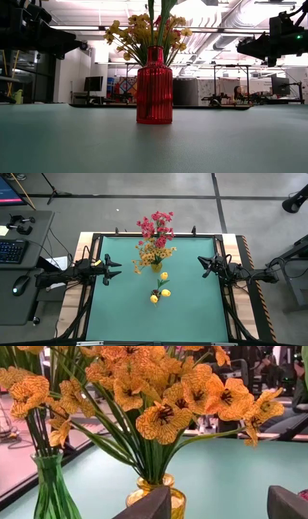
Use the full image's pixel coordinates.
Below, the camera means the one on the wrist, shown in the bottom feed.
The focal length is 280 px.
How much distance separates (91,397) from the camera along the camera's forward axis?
28.3cm

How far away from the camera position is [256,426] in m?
0.190

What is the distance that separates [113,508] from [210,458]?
29.2 centimetres

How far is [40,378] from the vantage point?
22.5cm

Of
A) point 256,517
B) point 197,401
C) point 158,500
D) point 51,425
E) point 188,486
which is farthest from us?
point 188,486

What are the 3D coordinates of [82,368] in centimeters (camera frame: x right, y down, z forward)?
(-6.7, -6.1, 28.6)

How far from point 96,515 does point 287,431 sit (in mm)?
577

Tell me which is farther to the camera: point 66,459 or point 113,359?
point 66,459

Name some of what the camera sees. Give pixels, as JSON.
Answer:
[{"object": "green glass vase", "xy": [54, 505]}]

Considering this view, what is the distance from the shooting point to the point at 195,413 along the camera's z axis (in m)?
0.199

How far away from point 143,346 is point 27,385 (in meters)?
0.089

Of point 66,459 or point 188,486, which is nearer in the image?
point 188,486

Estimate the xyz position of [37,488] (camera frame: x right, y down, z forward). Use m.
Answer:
(-0.212, 0.105, 0.544)

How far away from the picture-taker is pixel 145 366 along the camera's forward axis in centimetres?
22.5

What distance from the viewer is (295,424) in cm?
74.8

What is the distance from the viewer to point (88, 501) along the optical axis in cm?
49.0

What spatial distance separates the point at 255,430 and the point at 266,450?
564 millimetres

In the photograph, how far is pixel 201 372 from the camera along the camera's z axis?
21.2 cm
